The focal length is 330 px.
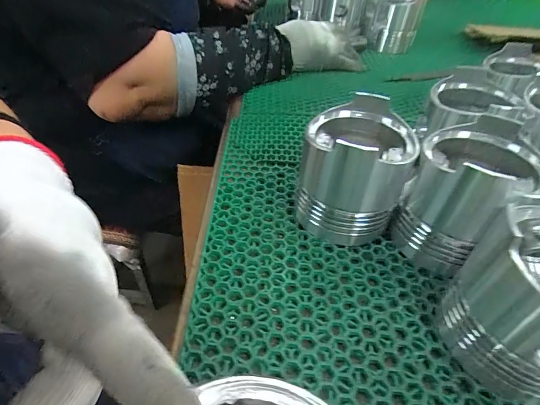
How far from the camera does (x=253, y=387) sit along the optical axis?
12.7 centimetres

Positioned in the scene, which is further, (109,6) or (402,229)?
(109,6)

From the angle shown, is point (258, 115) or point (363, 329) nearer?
point (363, 329)

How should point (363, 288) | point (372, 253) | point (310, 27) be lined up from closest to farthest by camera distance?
point (363, 288), point (372, 253), point (310, 27)

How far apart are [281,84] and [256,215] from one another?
28.7 centimetres

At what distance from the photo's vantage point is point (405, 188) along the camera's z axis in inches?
10.70

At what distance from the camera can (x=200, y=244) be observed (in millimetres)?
280

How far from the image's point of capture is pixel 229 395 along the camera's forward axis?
125 mm

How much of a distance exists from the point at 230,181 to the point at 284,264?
0.389 feet

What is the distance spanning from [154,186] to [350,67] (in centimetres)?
40.4

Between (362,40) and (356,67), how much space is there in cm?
11.2

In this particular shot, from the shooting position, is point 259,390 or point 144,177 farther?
point 144,177

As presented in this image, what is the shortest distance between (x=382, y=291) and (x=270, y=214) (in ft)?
0.374

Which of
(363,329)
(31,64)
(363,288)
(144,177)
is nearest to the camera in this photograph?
(363,329)

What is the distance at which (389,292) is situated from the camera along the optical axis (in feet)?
0.847

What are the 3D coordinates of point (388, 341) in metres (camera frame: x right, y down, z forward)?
(0.079, 0.093, 0.230)

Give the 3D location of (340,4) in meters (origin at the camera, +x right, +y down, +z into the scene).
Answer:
(0.141, -0.400, 0.690)

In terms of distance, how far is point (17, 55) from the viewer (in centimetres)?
42.8

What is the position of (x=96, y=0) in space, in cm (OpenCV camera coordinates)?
(-20.9, -24.4, 39.1)

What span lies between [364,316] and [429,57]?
0.709 meters

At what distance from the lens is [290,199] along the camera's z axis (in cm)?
32.6

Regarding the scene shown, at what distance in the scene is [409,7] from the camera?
0.612m

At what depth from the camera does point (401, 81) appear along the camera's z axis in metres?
0.550
